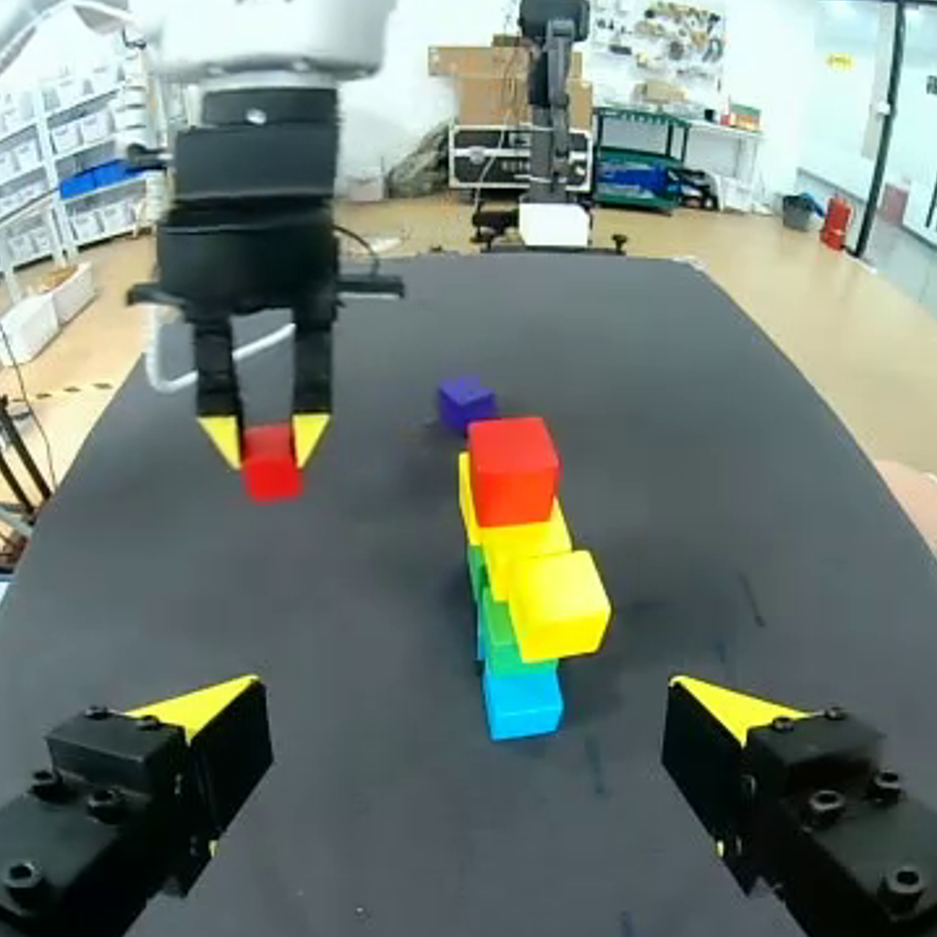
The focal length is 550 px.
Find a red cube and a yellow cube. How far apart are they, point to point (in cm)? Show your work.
Red cube: pixel (512, 458), depth ≈ 20.3 cm
Yellow cube: pixel (559, 604), depth ≈ 19.2 cm
Gap across the image ≈ 5.5 cm
Depth gap = 20.3 − 19.2 = 1.1 cm
Straight-line distance = √(gap across the image² + depth gap²) = √(5.5² + 1.1²) = 5.6 cm
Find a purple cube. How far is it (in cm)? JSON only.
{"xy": [465, 400], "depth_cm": 38.3}
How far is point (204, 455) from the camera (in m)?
0.382
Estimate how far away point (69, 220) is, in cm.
313.4
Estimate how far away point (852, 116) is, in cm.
294.2
